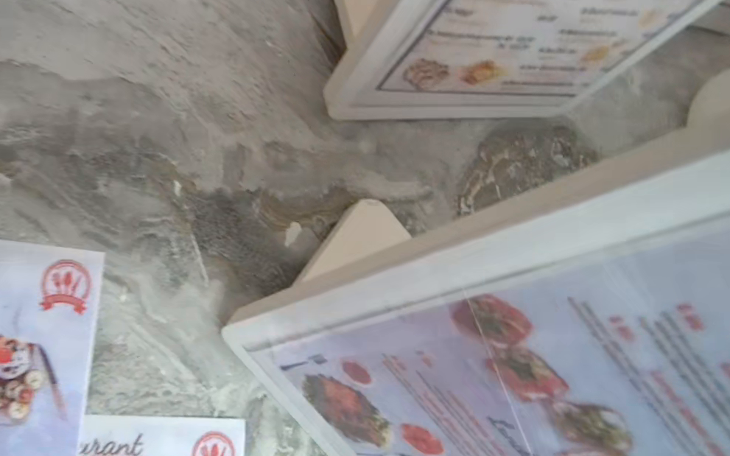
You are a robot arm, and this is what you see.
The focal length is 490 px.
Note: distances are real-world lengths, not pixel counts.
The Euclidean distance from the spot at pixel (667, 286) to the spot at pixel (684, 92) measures 0.348 m.
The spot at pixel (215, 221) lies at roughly 0.226 m from the camera.
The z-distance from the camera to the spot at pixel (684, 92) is 0.410 m.
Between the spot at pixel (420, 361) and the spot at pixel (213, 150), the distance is 0.132 m.
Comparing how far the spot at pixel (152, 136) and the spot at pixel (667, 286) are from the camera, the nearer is the spot at pixel (667, 286).
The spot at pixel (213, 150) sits 0.229 m from the camera.
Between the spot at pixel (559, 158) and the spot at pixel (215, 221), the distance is 0.221 m.
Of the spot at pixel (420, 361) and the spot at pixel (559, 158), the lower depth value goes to the spot at pixel (420, 361).
